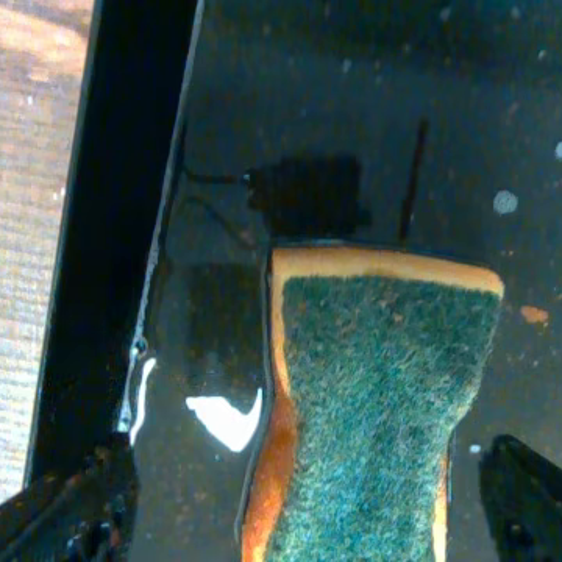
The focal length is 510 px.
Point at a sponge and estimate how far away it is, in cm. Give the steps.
Location: (384, 314)
Edges: (273, 401), (458, 421)
Size in pixels = √((458 − 273)² + (421 − 401)²) = 186 px
Actual size ≈ 4.2 cm
Distance from the camera = focal length × actual size ÷ size in pixels = 510 × 4.2 ÷ 186 = 11.5 cm
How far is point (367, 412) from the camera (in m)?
0.115
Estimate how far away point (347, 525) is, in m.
0.117
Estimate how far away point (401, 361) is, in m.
0.113
